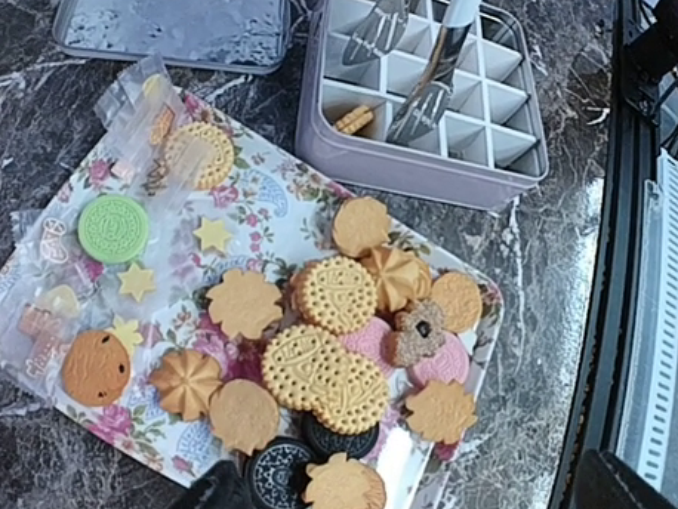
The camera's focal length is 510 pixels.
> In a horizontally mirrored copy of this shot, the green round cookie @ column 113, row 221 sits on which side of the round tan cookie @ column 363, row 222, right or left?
right
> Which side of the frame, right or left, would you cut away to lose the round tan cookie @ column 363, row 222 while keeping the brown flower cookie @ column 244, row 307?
right
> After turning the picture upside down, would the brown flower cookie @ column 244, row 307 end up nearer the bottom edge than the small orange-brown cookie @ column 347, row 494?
yes
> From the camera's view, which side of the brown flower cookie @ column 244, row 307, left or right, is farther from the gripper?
left
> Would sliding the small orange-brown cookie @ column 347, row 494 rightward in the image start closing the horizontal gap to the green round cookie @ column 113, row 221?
no
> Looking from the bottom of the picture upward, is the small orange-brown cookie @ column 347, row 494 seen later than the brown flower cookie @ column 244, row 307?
no
